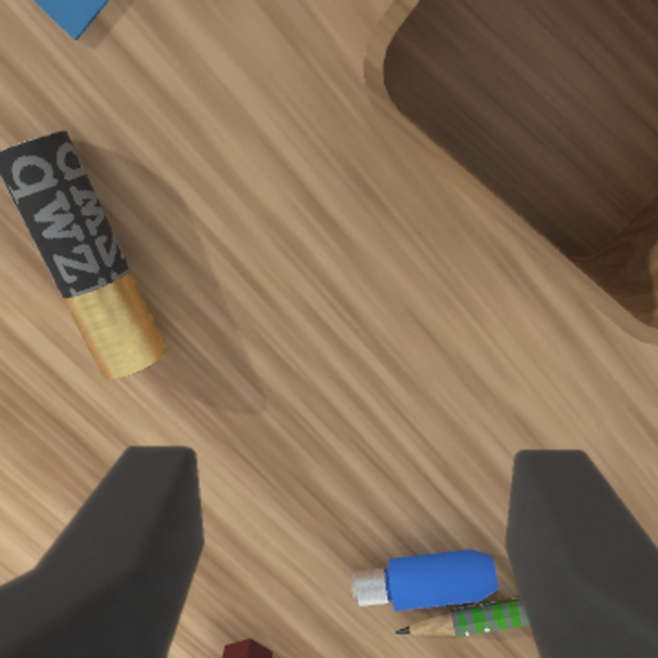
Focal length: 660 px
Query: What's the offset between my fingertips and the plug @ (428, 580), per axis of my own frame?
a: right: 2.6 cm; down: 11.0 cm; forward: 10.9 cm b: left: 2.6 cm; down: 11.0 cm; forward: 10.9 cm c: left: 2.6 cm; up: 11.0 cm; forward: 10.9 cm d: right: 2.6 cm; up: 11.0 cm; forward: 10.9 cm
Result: a
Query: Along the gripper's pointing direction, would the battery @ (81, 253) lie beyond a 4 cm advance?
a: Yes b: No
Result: a
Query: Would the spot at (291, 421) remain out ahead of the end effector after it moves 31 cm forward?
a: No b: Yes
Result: a
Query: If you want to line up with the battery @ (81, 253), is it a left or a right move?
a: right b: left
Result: b
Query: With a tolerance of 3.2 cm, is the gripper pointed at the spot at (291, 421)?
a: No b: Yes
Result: a
